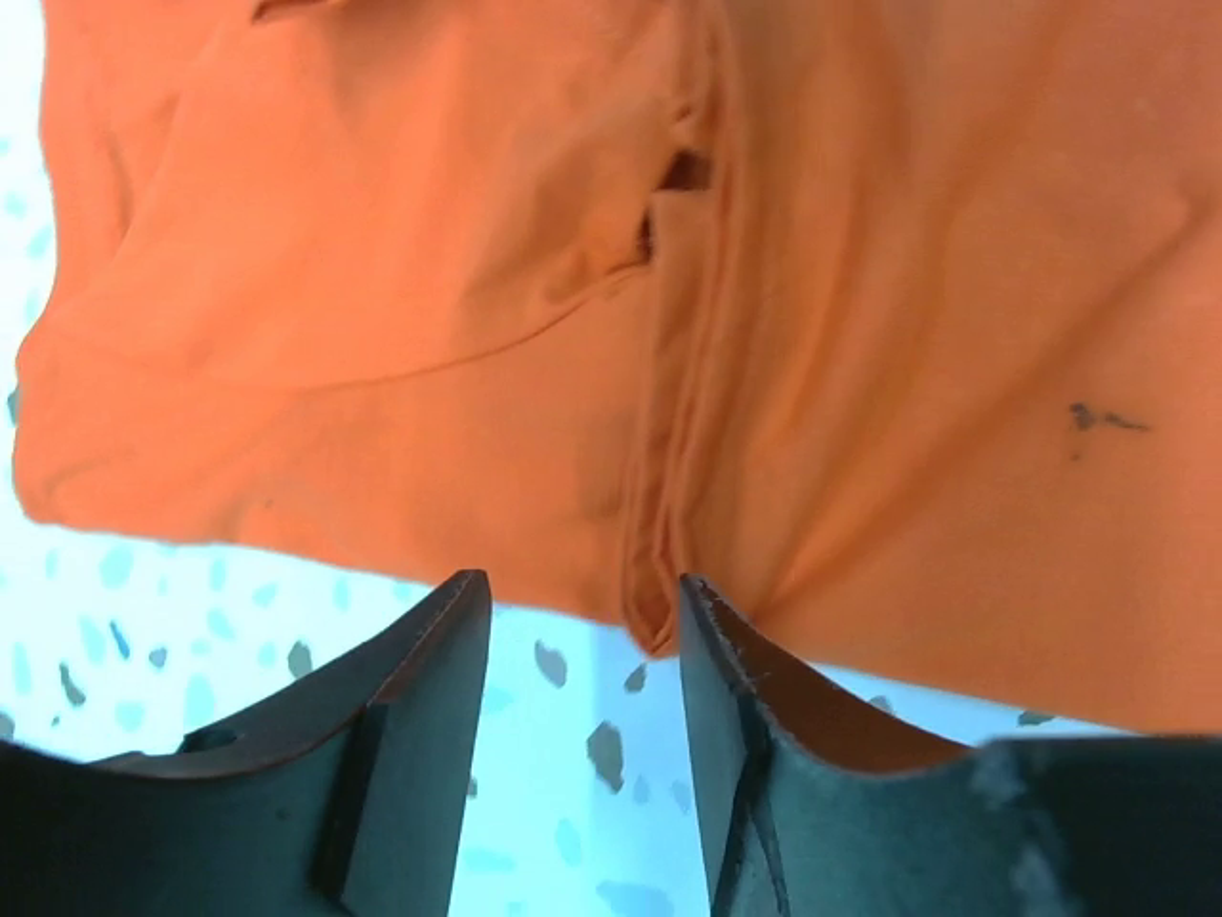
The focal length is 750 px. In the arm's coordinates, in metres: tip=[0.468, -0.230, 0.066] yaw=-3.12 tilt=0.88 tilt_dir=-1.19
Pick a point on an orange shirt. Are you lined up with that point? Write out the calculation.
Orange shirt: pixel (812, 304)
Where the gripper would land if it went straight down: (646, 560)
Gap right in the picture ≈ 0.039 m
Gap up in the picture ≈ 0.060 m
Picture right, in the arm's axes = (cos(yaw), sin(yaw)) = (cos(-3.12), sin(-3.12)) = (-1.000, -0.022)
Picture up, in the arm's axes = (-sin(yaw), cos(yaw)) = (0.022, -1.000)
Move = gap right × picture right + gap up × picture up = 0.039 × (-1.000, -0.022) + 0.060 × (0.022, -1.000) = (-0.038, -0.061) m
New position = tip + move = (0.468, -0.230) + (-0.038, -0.061) = (0.430, -0.291) m
Length of the move = √((-0.038)² + (-0.061)²) = 0.072 m
Lined up (within 0.02 m)? 0.072 ≥ 0.02, so no
